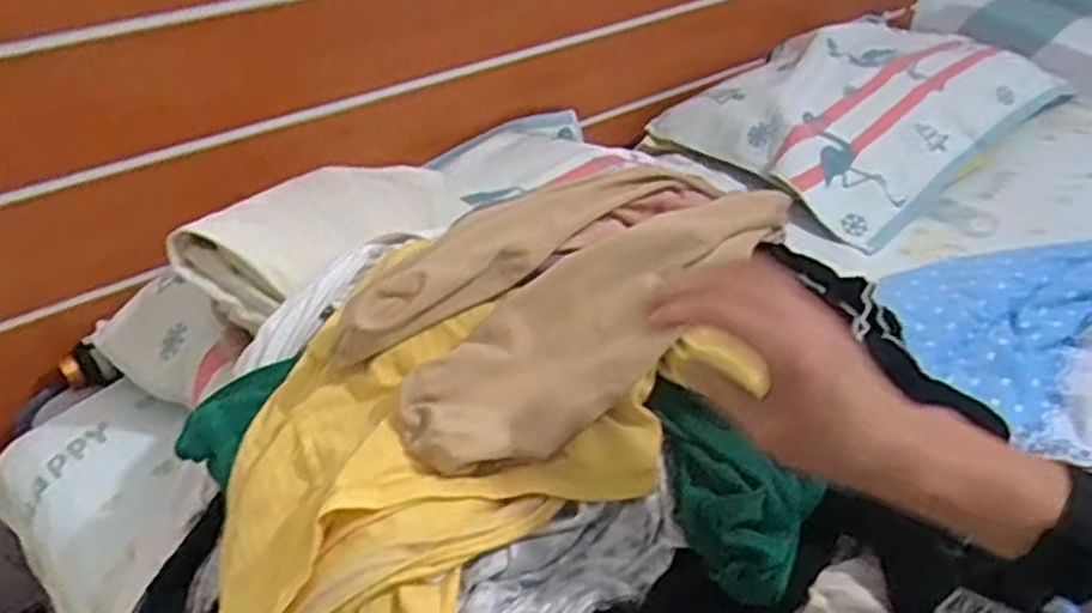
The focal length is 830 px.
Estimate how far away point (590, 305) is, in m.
0.55
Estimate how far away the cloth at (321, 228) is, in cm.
80.2
